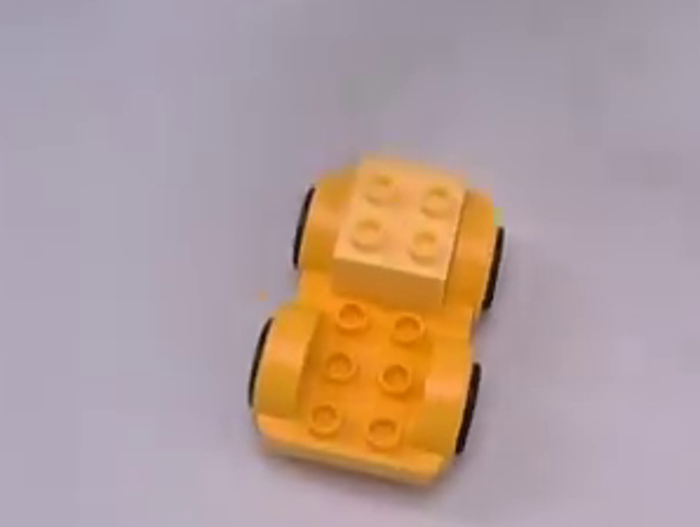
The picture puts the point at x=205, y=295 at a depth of 288 millimetres.
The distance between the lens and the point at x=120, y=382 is 271 millimetres.
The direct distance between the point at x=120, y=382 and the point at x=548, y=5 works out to 221 millimetres.
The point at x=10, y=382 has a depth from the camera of 270 millimetres.
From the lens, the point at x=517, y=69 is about 347 millimetres away.
